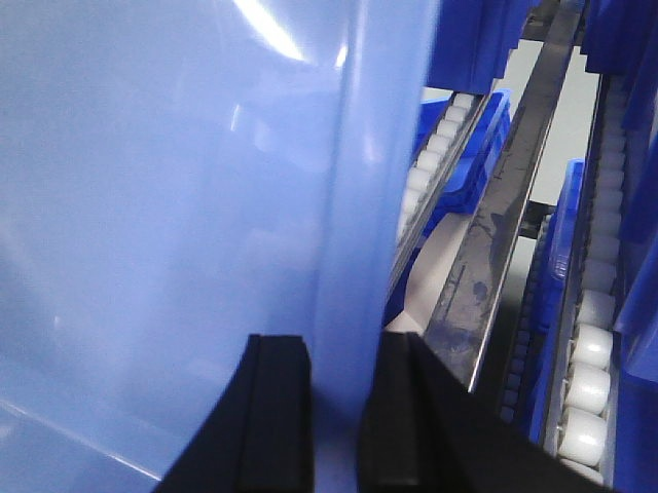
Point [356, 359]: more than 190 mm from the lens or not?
no
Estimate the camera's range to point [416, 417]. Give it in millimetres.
88 mm
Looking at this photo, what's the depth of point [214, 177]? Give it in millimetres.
178 mm
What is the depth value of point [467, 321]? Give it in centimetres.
31.6 cm
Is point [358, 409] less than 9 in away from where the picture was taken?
yes
